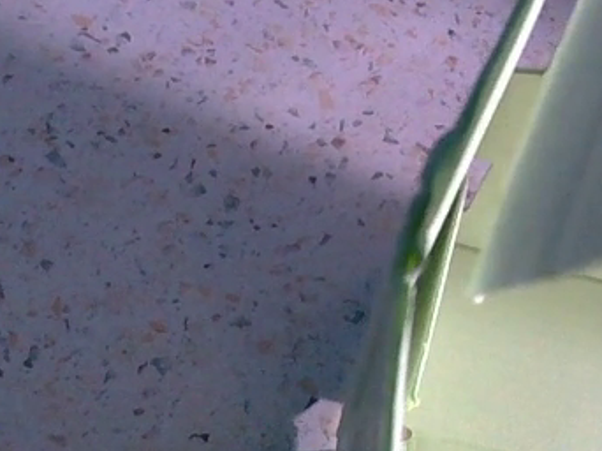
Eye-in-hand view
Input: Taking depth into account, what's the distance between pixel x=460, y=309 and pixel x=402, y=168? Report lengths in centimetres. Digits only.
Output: 3.5
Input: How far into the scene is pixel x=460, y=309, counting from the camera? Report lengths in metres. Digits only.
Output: 0.148
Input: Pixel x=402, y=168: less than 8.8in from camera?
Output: Yes.
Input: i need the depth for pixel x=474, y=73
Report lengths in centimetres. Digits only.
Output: 17.3
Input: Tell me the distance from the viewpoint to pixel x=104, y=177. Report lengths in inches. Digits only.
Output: 5.6
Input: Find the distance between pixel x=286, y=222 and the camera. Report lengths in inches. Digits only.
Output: 5.8
